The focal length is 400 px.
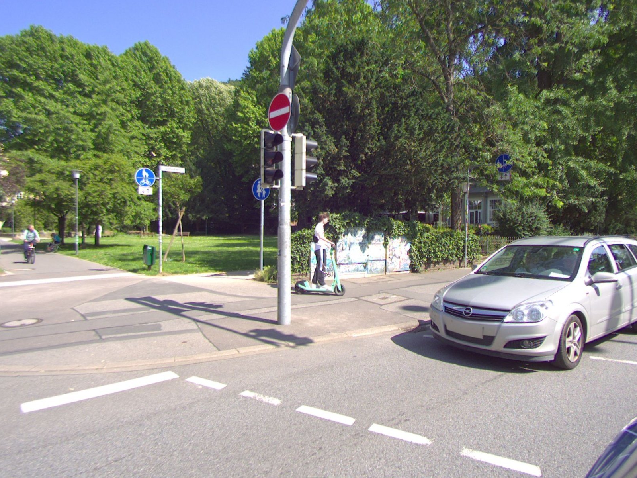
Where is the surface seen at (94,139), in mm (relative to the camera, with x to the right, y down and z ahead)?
(-15772, -6778, 27769)

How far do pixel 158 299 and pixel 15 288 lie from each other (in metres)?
4.83

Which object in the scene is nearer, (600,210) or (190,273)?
(190,273)

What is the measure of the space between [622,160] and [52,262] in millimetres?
27787

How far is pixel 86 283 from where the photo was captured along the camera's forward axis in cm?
1107

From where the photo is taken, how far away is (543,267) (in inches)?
244

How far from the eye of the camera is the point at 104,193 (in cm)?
2301

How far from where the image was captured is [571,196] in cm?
1755

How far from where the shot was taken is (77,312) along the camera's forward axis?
7.51m

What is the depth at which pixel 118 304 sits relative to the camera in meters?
8.11

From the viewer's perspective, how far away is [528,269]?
6397 mm

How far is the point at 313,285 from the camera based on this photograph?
30.2 ft

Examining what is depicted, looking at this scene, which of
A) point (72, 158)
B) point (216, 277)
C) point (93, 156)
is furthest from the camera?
point (93, 156)

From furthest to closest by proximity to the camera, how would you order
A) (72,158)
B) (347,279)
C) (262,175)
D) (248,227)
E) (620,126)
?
(248,227) > (72,158) > (620,126) > (347,279) > (262,175)

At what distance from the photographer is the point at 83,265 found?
53.5ft

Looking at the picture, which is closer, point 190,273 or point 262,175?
point 262,175

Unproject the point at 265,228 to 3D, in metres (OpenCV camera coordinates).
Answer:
(-9.63, -1.95, 72.43)

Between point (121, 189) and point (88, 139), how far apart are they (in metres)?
5.73

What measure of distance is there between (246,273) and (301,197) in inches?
122

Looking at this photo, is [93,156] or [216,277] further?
[93,156]

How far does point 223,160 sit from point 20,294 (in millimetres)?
69818

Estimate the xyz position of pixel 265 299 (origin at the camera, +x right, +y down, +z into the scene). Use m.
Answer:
(-1.14, 1.25, 8.56)

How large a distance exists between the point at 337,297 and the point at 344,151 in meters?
4.46
